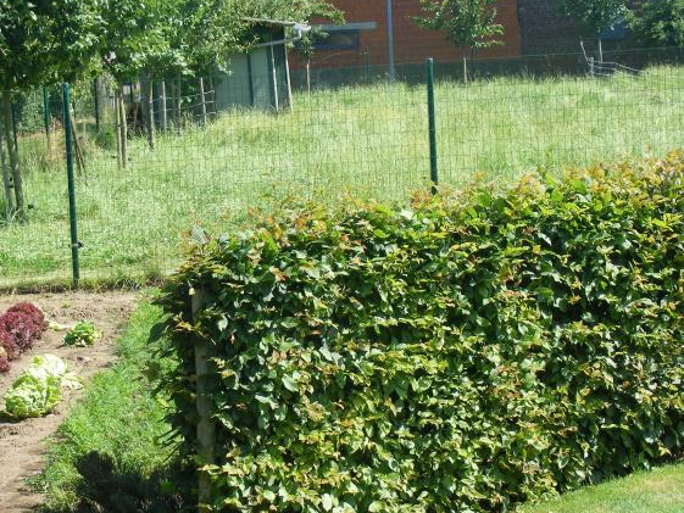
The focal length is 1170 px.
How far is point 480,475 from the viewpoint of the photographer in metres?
6.80

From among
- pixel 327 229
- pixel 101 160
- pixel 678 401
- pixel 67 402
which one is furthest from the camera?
pixel 101 160

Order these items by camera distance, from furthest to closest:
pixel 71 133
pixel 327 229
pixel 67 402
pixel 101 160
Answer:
1. pixel 101 160
2. pixel 71 133
3. pixel 67 402
4. pixel 327 229

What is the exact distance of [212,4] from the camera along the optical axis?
28.5 m

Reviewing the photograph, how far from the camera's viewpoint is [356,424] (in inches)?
246

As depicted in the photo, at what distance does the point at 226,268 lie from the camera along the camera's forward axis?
597 cm

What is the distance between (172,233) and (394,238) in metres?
8.42

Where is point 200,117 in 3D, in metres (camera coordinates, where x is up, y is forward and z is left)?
(2.29, 19.33, 2.33)

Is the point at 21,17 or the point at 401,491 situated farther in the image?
the point at 21,17

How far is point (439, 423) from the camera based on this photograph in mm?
6600

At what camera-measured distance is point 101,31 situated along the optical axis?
1637 centimetres

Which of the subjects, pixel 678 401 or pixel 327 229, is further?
pixel 678 401

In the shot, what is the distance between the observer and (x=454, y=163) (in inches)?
648

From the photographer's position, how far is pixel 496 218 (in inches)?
275

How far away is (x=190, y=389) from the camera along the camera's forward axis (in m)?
6.11

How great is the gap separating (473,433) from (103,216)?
9.52 meters

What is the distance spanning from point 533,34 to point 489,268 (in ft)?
124

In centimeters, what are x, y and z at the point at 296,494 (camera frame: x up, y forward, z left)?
(-124, 606, 23)

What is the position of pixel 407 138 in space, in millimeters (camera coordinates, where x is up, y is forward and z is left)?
(1571, 15702, -873)

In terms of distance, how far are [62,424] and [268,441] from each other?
3152 mm

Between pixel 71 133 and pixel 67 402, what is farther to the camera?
pixel 71 133

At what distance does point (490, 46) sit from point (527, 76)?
87.7 feet

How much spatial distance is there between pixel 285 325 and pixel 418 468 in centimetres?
126
